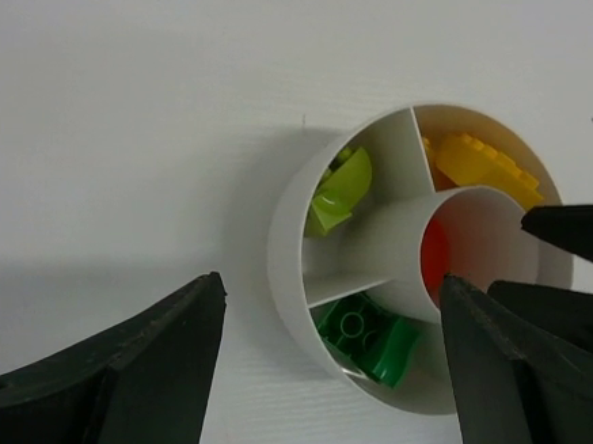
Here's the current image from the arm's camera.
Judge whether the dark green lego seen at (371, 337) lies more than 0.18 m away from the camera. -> yes
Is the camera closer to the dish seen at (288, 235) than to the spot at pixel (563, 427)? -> no
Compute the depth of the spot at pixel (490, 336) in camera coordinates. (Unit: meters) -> 0.094
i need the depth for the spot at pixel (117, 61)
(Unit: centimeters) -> 30.3
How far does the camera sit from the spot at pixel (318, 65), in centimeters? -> 33.4
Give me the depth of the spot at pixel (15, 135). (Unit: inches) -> 11.4
